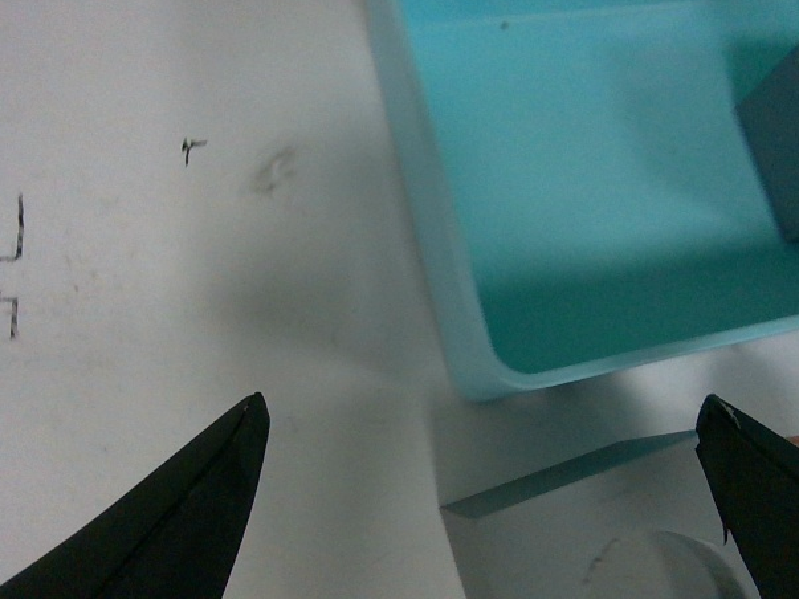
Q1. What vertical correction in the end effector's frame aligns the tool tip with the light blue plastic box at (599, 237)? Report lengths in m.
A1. down: 0.047

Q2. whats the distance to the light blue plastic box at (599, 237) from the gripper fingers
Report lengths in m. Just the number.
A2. 0.201

